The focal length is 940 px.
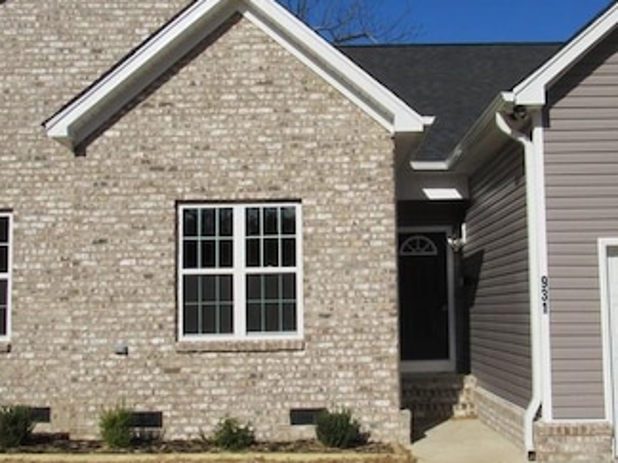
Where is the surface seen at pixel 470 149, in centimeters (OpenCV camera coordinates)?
(227, -115, 1313)

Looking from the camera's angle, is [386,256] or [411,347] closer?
[386,256]

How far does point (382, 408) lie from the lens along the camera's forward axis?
11.9 meters

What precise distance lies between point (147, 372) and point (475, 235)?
5426mm

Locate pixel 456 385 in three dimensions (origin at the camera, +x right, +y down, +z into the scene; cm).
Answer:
(230, 240, 1455)

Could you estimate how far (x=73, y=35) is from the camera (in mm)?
13769

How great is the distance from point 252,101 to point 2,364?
4.79 meters

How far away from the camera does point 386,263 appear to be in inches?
473

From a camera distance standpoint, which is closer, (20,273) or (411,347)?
(20,273)

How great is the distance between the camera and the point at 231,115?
12277mm

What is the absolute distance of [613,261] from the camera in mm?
10738

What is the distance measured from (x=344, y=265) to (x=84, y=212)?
3384mm

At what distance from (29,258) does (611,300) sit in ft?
24.9

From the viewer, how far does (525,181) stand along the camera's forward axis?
1117 cm

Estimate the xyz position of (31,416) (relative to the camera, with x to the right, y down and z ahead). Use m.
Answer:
(-3.51, 2.34, 12.17)

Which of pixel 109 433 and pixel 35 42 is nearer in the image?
pixel 109 433

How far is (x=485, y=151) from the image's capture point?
42.5ft

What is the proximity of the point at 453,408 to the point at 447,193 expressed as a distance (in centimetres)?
335

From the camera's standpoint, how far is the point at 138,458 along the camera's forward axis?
11.0 m

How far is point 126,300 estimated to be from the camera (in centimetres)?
1209

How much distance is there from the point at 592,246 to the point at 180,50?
577 cm
